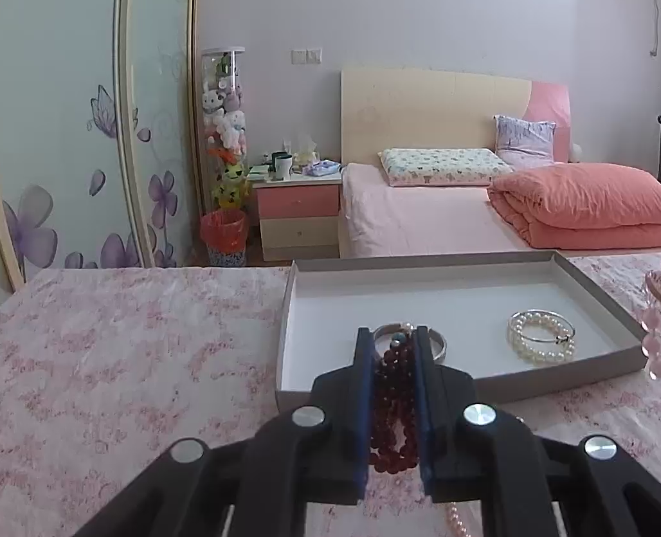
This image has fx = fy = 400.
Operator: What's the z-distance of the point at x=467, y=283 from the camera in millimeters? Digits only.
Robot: 434
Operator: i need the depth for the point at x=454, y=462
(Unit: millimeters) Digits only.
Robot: 65
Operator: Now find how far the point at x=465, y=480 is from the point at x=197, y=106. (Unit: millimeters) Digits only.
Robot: 2355
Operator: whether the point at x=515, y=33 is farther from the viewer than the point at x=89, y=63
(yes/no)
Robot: Yes
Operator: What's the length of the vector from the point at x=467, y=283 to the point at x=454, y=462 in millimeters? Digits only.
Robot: 393
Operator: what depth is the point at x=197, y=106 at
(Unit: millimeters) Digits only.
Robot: 2055
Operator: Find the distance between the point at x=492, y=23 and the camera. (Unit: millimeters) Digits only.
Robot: 1905
